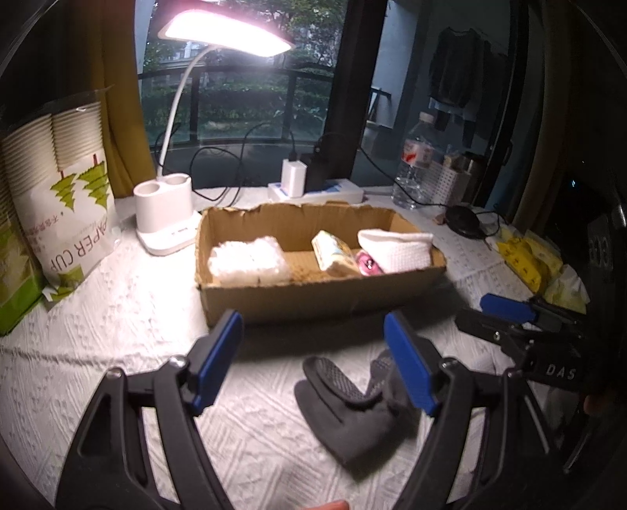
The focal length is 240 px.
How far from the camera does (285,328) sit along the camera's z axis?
0.227 meters

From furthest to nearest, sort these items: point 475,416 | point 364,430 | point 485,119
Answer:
point 485,119 → point 475,416 → point 364,430

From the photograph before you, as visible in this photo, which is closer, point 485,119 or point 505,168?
point 505,168

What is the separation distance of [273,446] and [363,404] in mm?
77

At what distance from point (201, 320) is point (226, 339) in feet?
0.479

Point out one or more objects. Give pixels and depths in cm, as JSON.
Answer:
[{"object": "tissue pack", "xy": [333, 253], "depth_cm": 26.8}, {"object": "power strip", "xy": [317, 188], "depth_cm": 43.9}, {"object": "cardboard box", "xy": [313, 302], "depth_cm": 21.1}, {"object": "lit desk lamp", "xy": [169, 219], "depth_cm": 29.8}, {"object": "dark grey glove", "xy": [348, 408], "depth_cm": 16.0}, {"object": "folded white cloth", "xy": [396, 251], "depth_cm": 26.3}]

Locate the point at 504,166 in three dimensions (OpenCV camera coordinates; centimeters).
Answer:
(96.3, -43.0, 85.1)

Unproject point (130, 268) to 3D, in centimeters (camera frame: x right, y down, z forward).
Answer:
(-22.9, 1.9, 24.1)

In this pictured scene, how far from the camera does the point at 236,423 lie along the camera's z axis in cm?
14.4

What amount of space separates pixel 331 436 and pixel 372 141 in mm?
2375

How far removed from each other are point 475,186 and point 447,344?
55.0 centimetres

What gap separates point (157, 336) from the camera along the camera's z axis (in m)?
0.185

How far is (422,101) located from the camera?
1.623m

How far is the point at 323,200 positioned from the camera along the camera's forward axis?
1.455 feet

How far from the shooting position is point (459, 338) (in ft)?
0.790

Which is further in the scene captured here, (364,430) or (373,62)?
(373,62)

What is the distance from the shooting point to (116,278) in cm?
22.2

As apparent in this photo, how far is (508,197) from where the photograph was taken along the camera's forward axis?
861 mm
